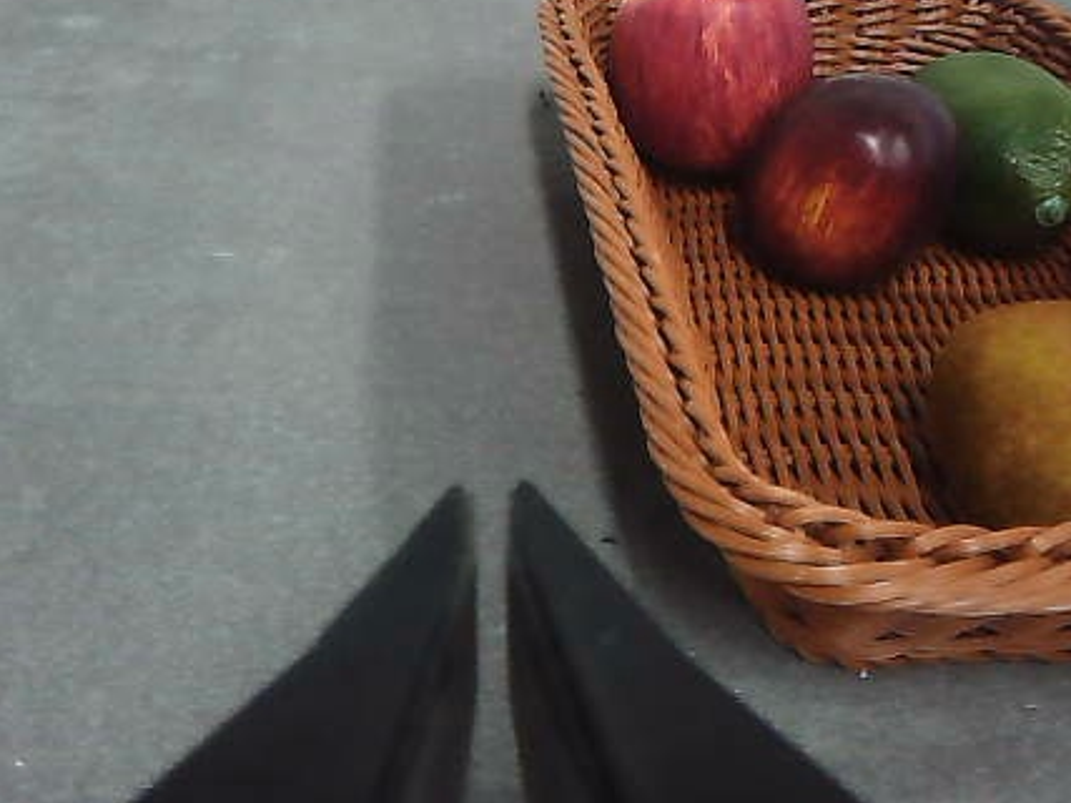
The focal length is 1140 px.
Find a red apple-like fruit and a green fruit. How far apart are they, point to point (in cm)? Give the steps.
Red apple-like fruit: at (711, 48), depth ≈ 36.5 cm
Green fruit: at (1029, 136), depth ≈ 34.5 cm
Gap across the image ≈ 9.7 cm
Depth gap = 36.5 - 34.5 = 2.0 cm
Straight-line distance = √(gap across the image² + depth gap²) = √(9.7² + 2.0²) = 9.9 cm
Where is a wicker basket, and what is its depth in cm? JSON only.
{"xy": [778, 392], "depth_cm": 31.0}
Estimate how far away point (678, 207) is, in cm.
38.7
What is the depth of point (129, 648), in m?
0.24
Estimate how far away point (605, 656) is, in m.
0.09
